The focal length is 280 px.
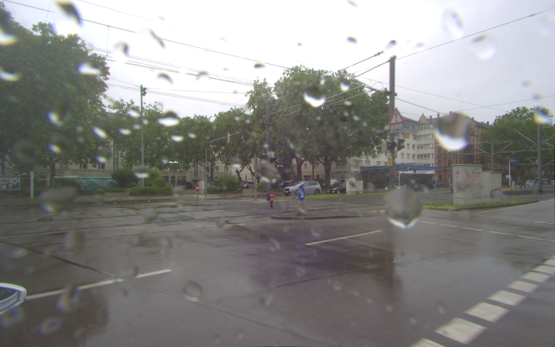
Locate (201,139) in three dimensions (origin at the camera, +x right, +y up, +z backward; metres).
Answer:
(-16.59, 8.15, -61.47)

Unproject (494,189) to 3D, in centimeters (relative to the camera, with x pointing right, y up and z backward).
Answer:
(1242, -59, -1625)

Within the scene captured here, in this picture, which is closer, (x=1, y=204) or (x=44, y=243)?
(x=44, y=243)

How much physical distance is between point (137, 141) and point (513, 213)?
55.3 meters

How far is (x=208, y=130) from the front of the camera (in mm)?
66040

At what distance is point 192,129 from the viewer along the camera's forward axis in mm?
62276

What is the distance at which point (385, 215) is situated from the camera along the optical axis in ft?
37.7

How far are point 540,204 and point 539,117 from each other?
75.9 m

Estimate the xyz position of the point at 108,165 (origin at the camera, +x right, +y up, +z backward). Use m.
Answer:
(-44.15, 3.33, -73.94)

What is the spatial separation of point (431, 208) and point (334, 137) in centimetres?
3538

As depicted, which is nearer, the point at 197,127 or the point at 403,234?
the point at 403,234

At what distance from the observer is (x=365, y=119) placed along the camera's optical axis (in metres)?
45.8

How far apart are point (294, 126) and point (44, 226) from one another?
4117cm

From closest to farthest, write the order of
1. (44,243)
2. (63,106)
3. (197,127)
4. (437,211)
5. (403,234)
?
(44,243) < (403,234) < (437,211) < (63,106) < (197,127)

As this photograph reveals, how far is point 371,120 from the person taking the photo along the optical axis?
42.5 meters

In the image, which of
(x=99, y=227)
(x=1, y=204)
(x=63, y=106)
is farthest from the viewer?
(x=63, y=106)

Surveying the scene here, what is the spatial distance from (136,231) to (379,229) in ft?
23.4

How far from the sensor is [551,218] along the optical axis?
38.2ft

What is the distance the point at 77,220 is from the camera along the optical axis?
1017cm

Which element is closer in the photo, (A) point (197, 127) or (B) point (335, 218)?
(B) point (335, 218)

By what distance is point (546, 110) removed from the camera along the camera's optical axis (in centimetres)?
7317

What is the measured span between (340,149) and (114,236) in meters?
49.3

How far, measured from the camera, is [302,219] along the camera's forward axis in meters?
10.2
